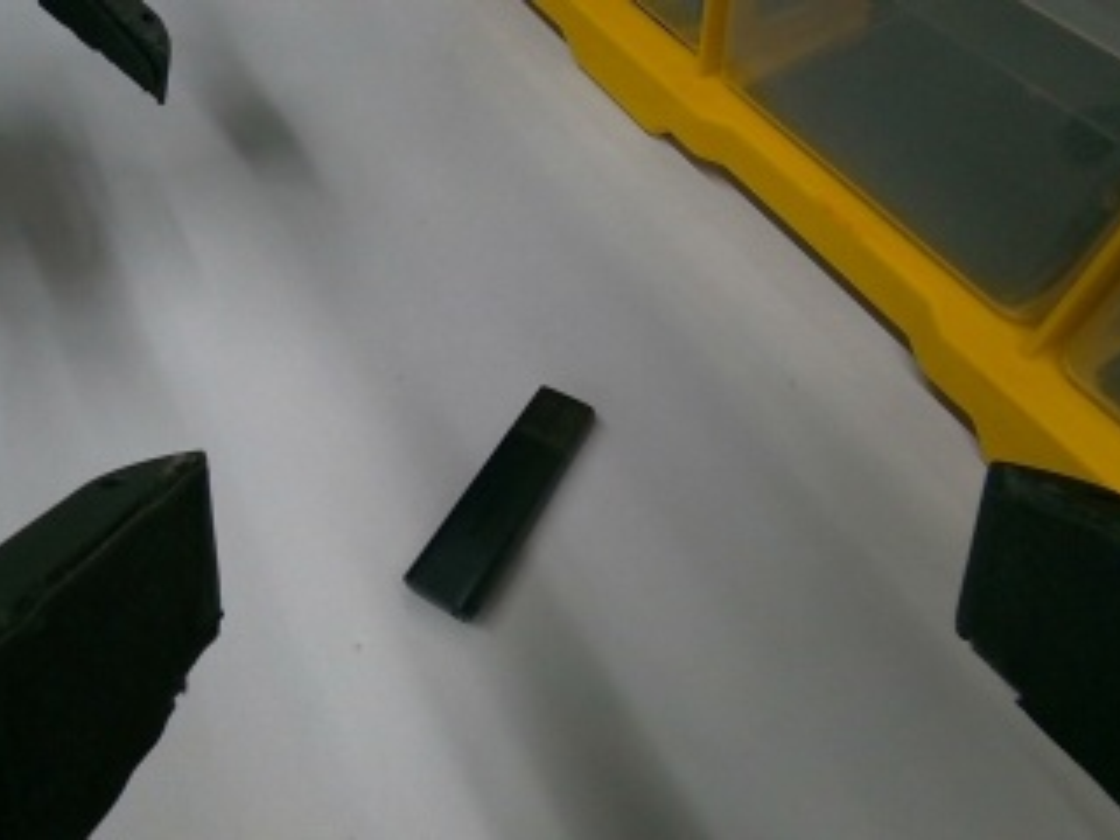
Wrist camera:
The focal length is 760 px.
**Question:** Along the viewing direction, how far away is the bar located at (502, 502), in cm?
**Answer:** 18.0 centimetres.

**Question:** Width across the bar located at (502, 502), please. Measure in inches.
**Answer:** 0.7 inches.

